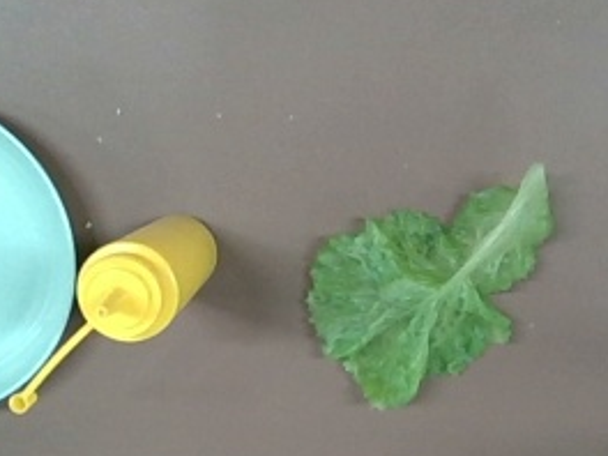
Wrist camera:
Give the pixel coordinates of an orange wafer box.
not visible
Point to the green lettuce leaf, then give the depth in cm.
[427, 284], 53.4 cm
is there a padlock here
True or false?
false
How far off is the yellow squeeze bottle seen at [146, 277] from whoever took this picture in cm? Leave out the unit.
40.4
